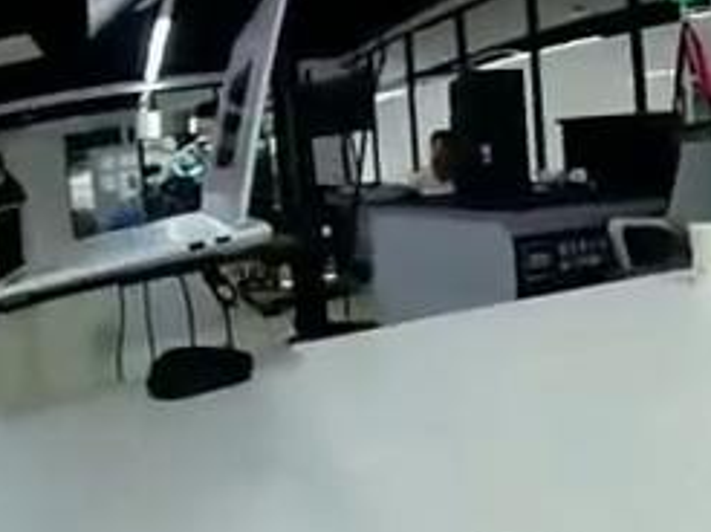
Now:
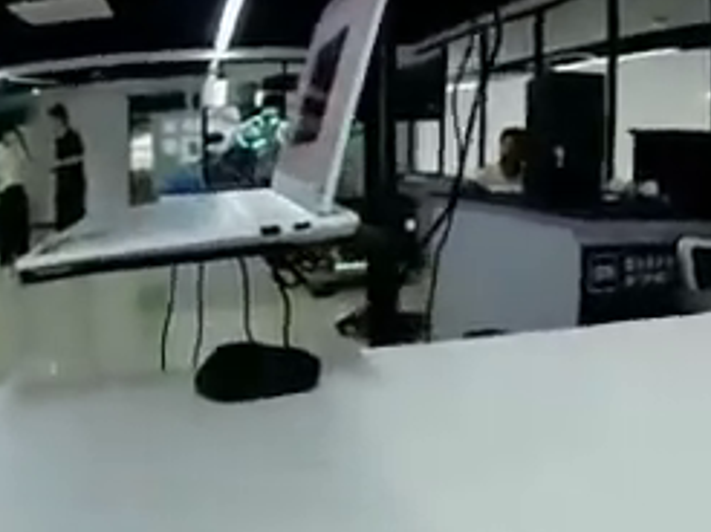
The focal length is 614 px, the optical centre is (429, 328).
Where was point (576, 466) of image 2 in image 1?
[475, 419]
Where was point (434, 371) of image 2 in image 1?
[361, 357]
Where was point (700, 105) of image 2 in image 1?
[624, 89]
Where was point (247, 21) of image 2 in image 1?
[174, 50]
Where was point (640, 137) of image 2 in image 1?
[567, 126]
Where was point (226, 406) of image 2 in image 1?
[173, 405]
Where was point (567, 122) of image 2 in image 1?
[491, 119]
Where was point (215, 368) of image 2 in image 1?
[160, 373]
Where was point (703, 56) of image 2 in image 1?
[623, 41]
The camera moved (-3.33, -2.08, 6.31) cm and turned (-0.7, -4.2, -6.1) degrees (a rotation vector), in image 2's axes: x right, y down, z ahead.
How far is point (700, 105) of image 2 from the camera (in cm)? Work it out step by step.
In image 1: (624, 89)
Lens distortion: too large to triangulate
Depth by eye ≈ 336.8 cm
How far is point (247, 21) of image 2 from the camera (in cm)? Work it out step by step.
In image 1: (174, 50)
Lens distortion: too large to triangulate
Depth by eye ≈ 474.4 cm
